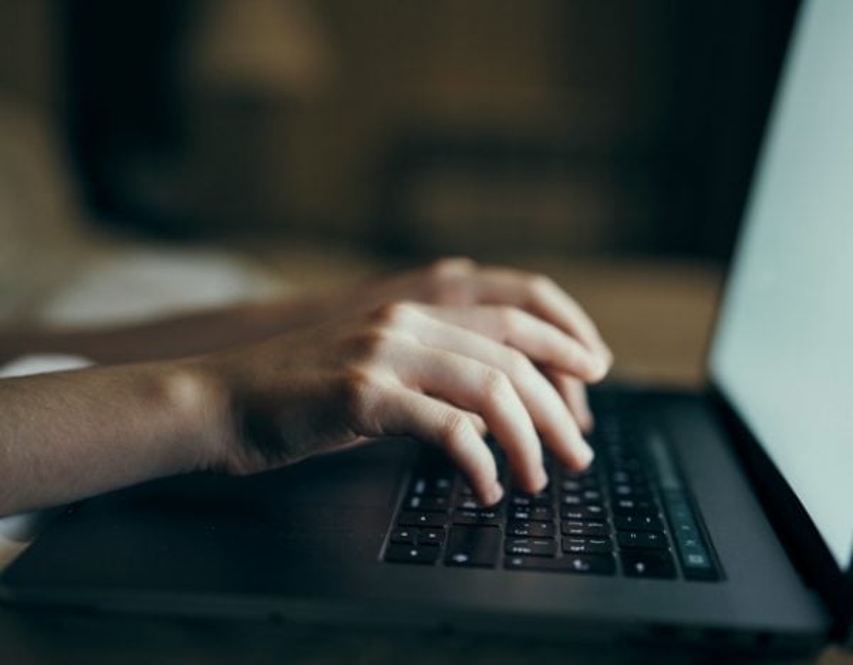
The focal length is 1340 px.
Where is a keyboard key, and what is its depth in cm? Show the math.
Location: (565, 564)
Opposite edges: (503, 563), (614, 564)
Size in the image = √((614 - 503)² + (564 - 563)²) = 111 px
Physical size ≈ 3.6 cm
Depth = focal length × physical size / size in the image = 1340 × 3.6 / 111 = 43.5 cm
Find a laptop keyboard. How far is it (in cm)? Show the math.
Location: (562, 515)
Opposite edges: (391, 526), (695, 509)
Size in the image = √((695 - 391)² + (526 - 509)²) = 304 px
Physical size ≈ 10.7 cm
Depth = focal length × physical size / size in the image = 1340 × 10.7 / 304 = 47.2 cm
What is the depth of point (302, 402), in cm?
46.2
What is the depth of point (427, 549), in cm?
44.2
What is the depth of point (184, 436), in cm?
46.1
